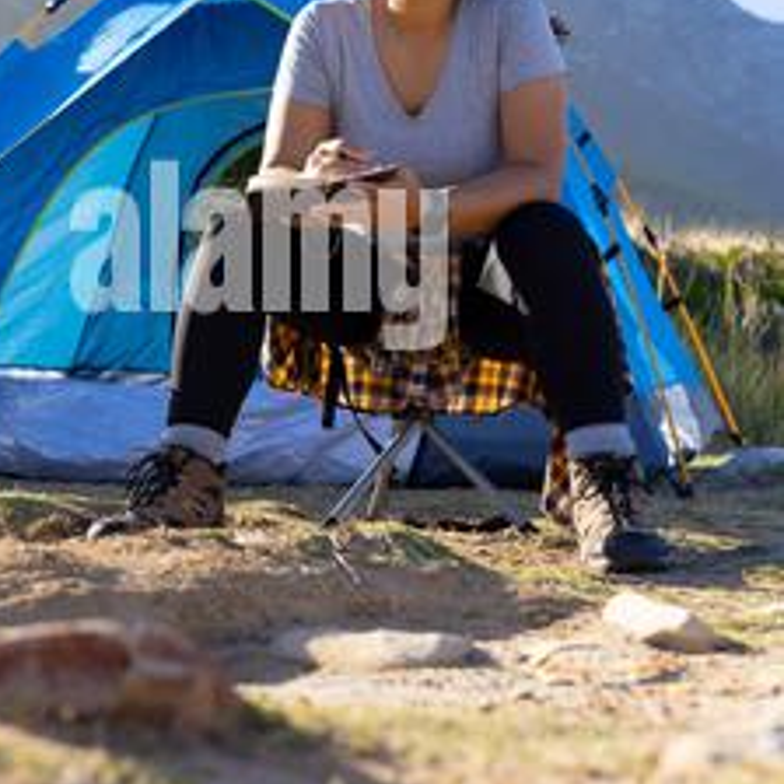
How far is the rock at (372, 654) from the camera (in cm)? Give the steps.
Opposite edges: (274, 653), (474, 648)
True span ≈ 25.2 cm
Apparent span = √((474 − 274)² + (653 − 648)²) = 200 px
Focal length ≈ 1950 px
Distance = focal length × true span ÷ apparent span = 1950 × 25.2 ÷ 200 = 245.7 cm
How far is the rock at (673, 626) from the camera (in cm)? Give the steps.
Opposite edges: (602, 611), (729, 646)
True span ≈ 17.8 cm
Apparent span = √((729 − 602)² + (646 − 611)²) = 132 px
Distance = focal length × true span ÷ apparent span = 1950 × 17.8 ÷ 132 = 263.0 cm
